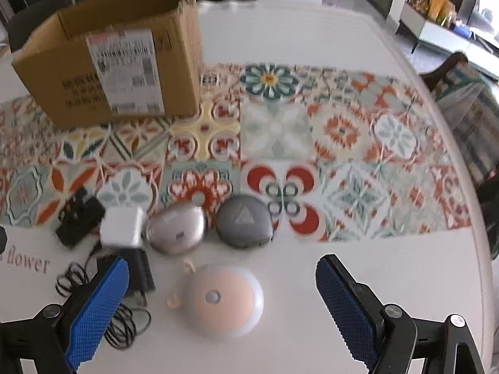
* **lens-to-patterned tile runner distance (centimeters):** 30.2
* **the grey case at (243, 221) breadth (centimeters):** 5.3
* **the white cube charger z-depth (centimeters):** 24.2
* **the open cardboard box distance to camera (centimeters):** 24.9
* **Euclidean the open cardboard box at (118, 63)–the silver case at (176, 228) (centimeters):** 19.3
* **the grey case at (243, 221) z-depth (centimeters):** 23.9
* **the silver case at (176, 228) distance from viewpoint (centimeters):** 23.9
